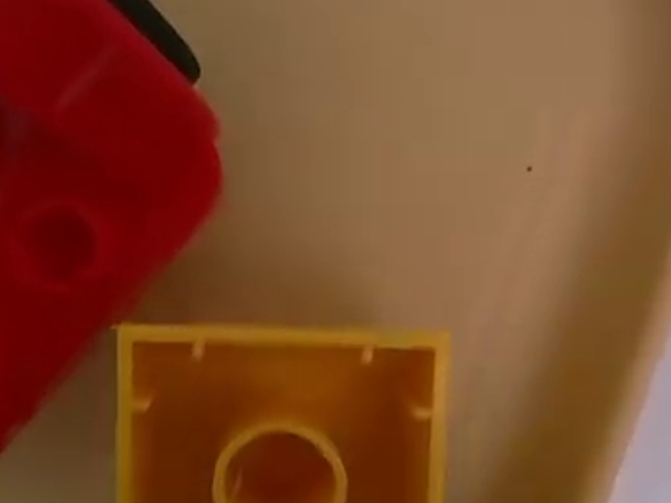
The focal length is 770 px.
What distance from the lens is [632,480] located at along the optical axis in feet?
0.334

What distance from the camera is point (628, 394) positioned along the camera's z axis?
0.098 meters

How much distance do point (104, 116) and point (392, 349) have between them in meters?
0.035

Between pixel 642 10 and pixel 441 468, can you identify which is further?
pixel 642 10

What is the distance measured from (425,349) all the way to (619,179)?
0.127 feet

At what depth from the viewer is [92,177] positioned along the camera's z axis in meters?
0.070

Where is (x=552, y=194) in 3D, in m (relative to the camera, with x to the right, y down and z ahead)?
(0.026, -0.007, 0.097)

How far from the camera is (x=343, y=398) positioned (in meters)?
0.077

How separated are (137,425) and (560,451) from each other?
5.4 cm

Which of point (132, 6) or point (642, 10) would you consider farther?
point (642, 10)

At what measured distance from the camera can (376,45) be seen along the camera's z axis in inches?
3.78

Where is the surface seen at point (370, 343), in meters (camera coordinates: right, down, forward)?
(0.003, 0.009, 0.075)

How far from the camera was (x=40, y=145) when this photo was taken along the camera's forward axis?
7.0 cm

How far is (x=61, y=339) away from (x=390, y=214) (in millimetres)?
43

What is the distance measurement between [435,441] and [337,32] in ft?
0.168

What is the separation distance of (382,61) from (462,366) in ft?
0.128

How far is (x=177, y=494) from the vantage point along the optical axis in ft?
0.252

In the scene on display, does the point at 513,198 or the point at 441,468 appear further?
the point at 513,198

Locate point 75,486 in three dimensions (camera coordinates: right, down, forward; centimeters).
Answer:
(-3.3, 3.0, 9.4)

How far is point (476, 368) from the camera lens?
0.317 ft

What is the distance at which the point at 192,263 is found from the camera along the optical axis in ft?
0.312
